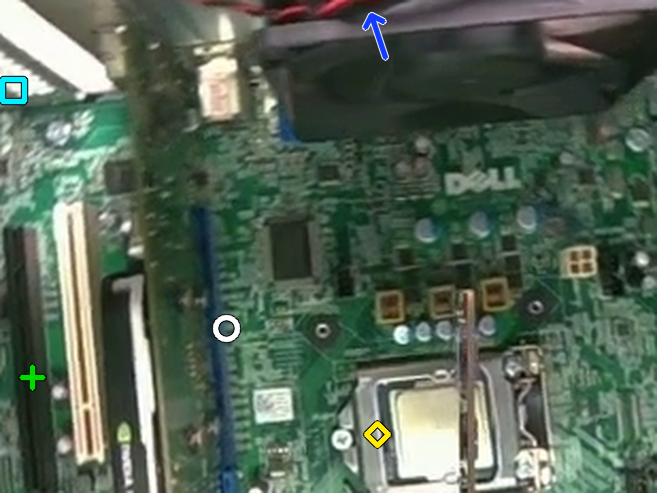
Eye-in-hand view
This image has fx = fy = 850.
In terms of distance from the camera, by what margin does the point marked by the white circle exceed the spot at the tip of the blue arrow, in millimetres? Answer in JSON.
{"value_mm": 142}

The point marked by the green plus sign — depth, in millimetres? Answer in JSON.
{"value_mm": 293}

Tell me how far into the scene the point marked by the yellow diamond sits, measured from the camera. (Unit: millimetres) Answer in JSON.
{"value_mm": 286}

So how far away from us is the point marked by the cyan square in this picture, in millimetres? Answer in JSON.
{"value_mm": 289}

